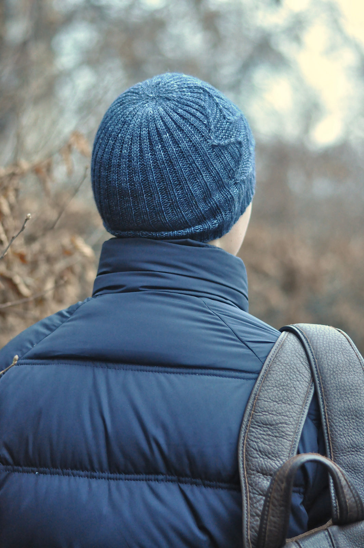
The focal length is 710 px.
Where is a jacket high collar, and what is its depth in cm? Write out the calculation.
Location: (171, 270)
Opposite edges: (100, 262), (246, 278)
Size in pixels = √((246 − 100)² + (278 − 262)²) = 147 px
Physical size ≈ 18.7 cm
Depth = focal length × physical size ÷ size in pixels = 710 × 18.7 ÷ 147 = 90.3 cm
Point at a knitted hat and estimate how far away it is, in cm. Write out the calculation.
Location: (173, 160)
Opposite edges: (130, 236), (214, 88)
Size in pixels = √((214 − 130)² + (236 − 88)²) = 170 px
Physical size ≈ 21.9 cm
Depth = focal length × physical size ÷ size in pixels = 710 × 21.9 ÷ 170 = 91.5 cm
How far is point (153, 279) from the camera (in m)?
0.882
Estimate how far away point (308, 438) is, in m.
0.792
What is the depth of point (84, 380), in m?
0.835
